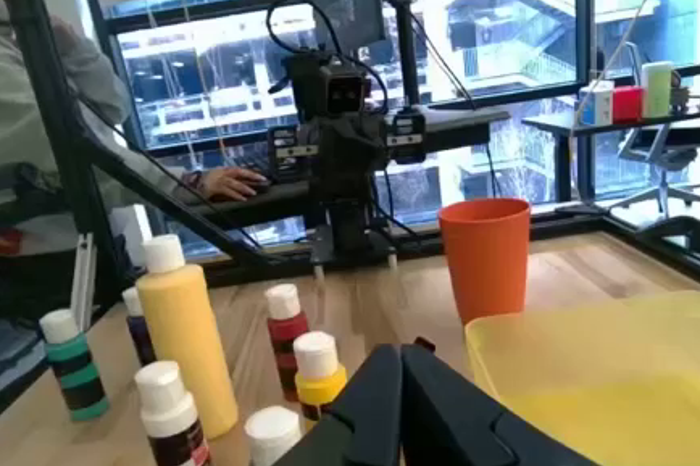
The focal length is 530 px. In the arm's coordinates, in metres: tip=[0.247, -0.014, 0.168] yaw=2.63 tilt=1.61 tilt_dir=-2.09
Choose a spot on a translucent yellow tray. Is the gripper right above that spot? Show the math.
Translucent yellow tray: at (655, 378)
Spot straight below the gripper: below the picture
Error right in the picture: about 0.196 m
Error up in the picture: about 0.260 m
Picture right, in the arm's axes = (cos(yaw), sin(yaw)) = (cos(2.63), sin(2.63)) = (-0.872, 0.490)
Picture up, in the arm's axes = (-sin(yaw), cos(yaw)) = (-0.490, -0.872)
Move = error right * picture right + error up * picture up = 0.196 * (-0.872, 0.490) + 0.260 * (-0.490, -0.872) = (-0.298, -0.131) m
Target = tip + move = (0.247, -0.014) + (-0.298, -0.131) = (-0.051, -0.145) m
Length of the move = sqrt((-0.298)^2 + (-0.131)^2) = 0.326 m
Lined up (within 0.02 m)? 0.326 >= 0.02, so no
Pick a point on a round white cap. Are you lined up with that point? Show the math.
Round white cap: at (315, 345)
Spot straight below the gripper: below the picture
Error right in the picture: about -0.050 m
Error up in the picture: about 0.200 m
Picture right, in the arm's axes = (cos(yaw), sin(yaw)) = (cos(2.63), sin(2.63)) = (-0.872, 0.490)
Picture up, in the arm's axes = (-sin(yaw), cos(yaw)) = (-0.490, -0.872)
Move = error right * picture right + error up * picture up = -0.050 * (-0.872, 0.490) + 0.200 * (-0.490, -0.872) = (-0.054, -0.199) m
Target = tip + move = (0.247, -0.014) + (-0.054, -0.199) = (0.193, -0.213) m
Length of the move = sqrt((-0.054)^2 + (-0.199)^2) = 0.206 m
Lined up (within 0.02 m)? 0.206 >= 0.02, so no
